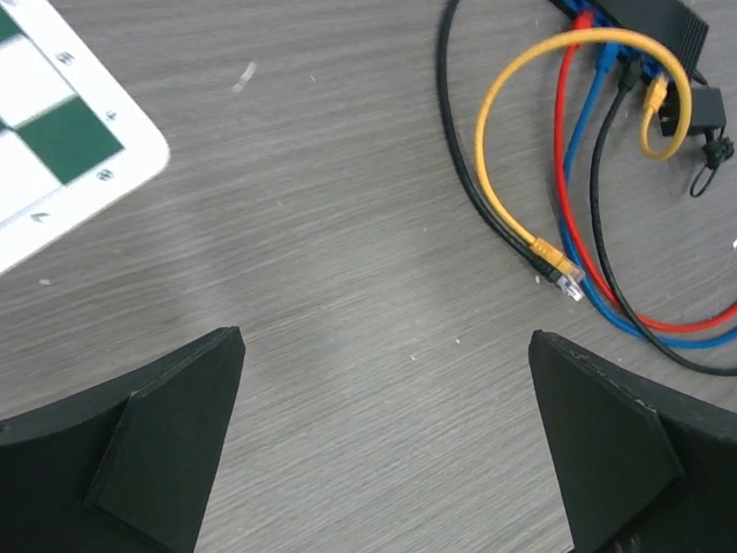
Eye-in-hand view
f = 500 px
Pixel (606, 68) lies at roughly 383mm from the camera.
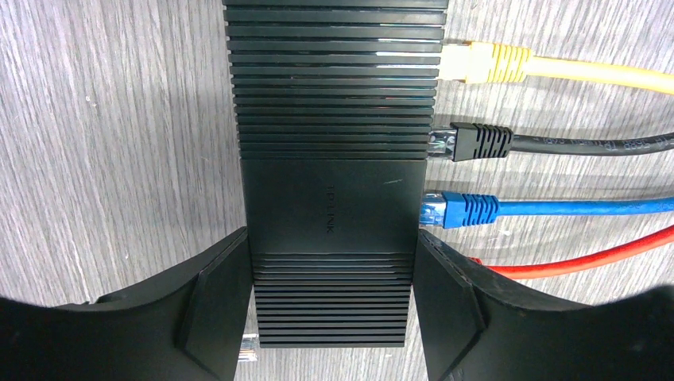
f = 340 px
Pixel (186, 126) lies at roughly 140mm from the camera.
